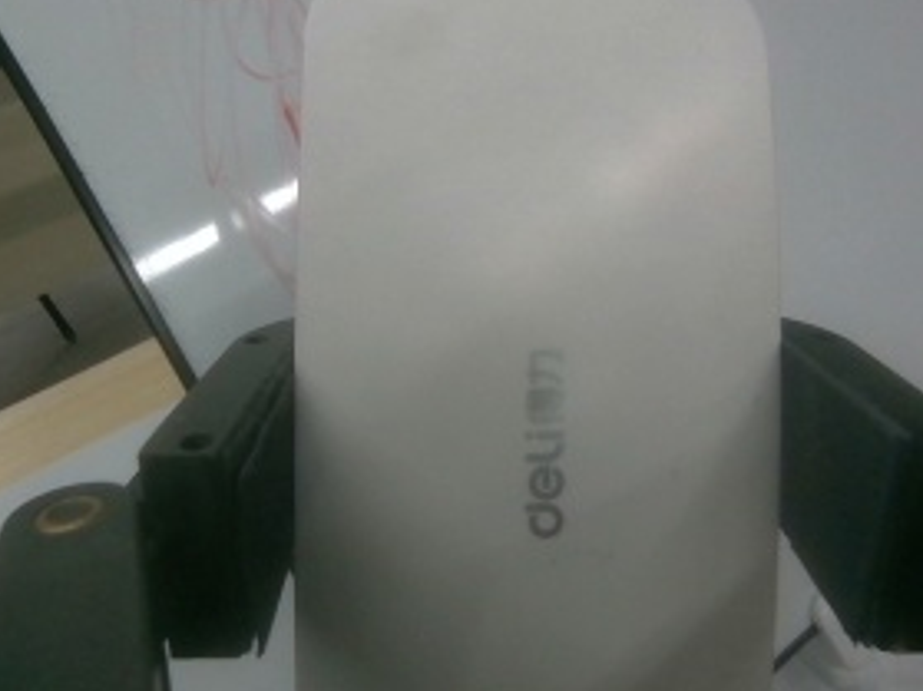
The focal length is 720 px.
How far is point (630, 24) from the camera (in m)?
0.10
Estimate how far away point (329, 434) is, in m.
0.09
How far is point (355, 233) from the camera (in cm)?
9.0
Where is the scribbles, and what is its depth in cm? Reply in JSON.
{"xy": [233, 61], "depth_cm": 17.5}
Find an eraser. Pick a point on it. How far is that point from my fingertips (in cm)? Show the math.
Where the fingertips would meet: at (524, 368), depth ≈ 11.4 cm
Eraser: at (540, 335), depth ≈ 8.9 cm
Forward = object depth − fingertip depth = 8.9 − 11.4 = -2.5 cm
Right of the fingertips ≈ 0.0 cm
Down from the fingertips ≈ -0.6 cm
Distance = √(forward² + right² + down²) = √((-2.5)² + 0.0² + (-0.6)²) = 2.6 cm
